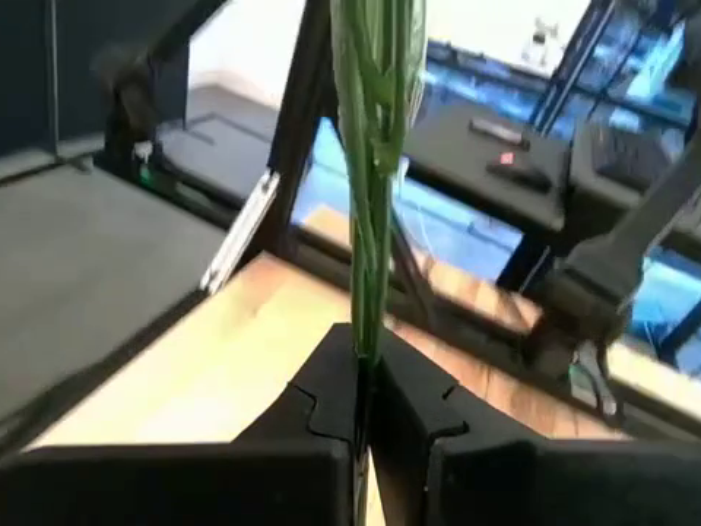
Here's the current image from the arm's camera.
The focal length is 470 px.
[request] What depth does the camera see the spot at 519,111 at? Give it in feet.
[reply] Roughly 9.2 ft.
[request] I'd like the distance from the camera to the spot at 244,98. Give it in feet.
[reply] Roughly 12.0 ft.
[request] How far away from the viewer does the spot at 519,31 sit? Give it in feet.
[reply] Roughly 8.4 ft.
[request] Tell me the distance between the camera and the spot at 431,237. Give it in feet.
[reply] Roughly 8.5 ft.
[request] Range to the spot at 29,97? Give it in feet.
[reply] Roughly 6.3 ft.
